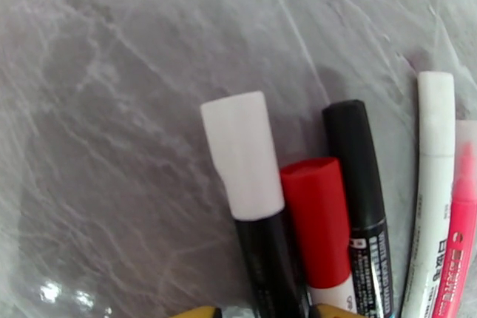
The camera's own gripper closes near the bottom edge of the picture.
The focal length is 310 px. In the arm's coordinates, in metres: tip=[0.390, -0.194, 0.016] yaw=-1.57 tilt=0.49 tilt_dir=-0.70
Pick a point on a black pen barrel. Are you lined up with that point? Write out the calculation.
Black pen barrel: pixel (271, 279)
Where the gripper would land: (276, 316)
Gap right in the picture ≈ -0.003 m
Gap up in the picture ≈ 0.016 m
Picture right, in the arm's axes = (cos(yaw), sin(yaw)) = (cos(-1.57), sin(-1.57)) = (0.001, -1.000)
Picture up, in the arm's axes = (-sin(yaw), cos(yaw)) = (1.000, 0.001)
Move = gap right × picture right + gap up × picture up = -0.003 × (0.001, -1.000) + 0.016 × (1.000, 0.001) = (0.016, 0.003) m
Goal = tip + move = (0.390, -0.194) + (0.016, 0.003) = (0.406, -0.191) m
Distance to move = √(0.016² + 0.003²) = 0.016 m
Lined up (within 0.02 m)? 0.016 < 0.02, so yes
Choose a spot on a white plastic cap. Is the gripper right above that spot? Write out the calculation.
White plastic cap: pixel (242, 154)
Where the gripper would land: (276, 316)
Gap right in the picture ≈ -0.011 m
Gap up in the picture ≈ 0.052 m
Picture right, in the arm's axes = (cos(yaw), sin(yaw)) = (cos(-1.57), sin(-1.57)) = (0.001, -1.000)
Picture up, in the arm's axes = (-sin(yaw), cos(yaw)) = (1.000, 0.001)
Move = gap right × picture right + gap up × picture up = -0.011 × (0.001, -1.000) + 0.052 × (1.000, 0.001) = (0.052, 0.011) m
Goal = tip + move = (0.390, -0.194) + (0.052, 0.011) = (0.442, -0.183) m
Distance to move = √(0.052² + 0.011²) = 0.053 m
Lined up (within 0.02 m)? 0.053 ≥ 0.02, so no
